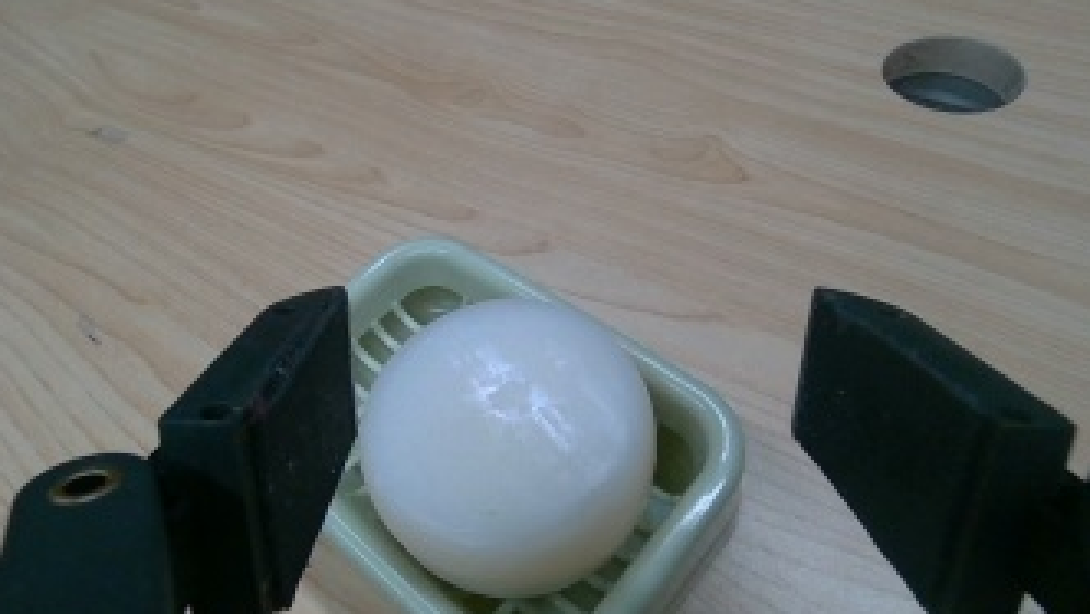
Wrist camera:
Input: If arms enter from the left and right edges of the photo and the nearer arm always does the grasp, should the left arm take the dish seen at (x=710, y=461)?
Output: no
Input: Would cropping away the left half of this picture keep the part of the dish seen at (x=710, y=461) in view?
Output: yes
